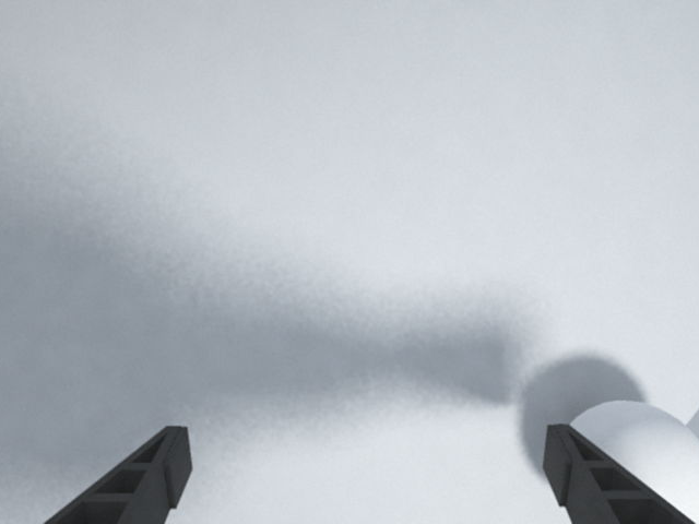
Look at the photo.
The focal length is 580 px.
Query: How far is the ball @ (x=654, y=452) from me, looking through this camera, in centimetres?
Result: I'd say 15.1 cm.
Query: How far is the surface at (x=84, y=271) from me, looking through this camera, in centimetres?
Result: I'd say 17.6 cm.
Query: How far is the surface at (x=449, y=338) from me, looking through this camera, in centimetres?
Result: I'd say 18.5 cm.
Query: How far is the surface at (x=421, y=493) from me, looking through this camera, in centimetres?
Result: I'd say 18.7 cm.
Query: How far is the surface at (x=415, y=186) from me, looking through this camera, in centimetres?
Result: I'd say 18.1 cm.
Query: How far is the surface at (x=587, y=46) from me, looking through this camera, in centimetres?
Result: I'd say 18.2 cm.
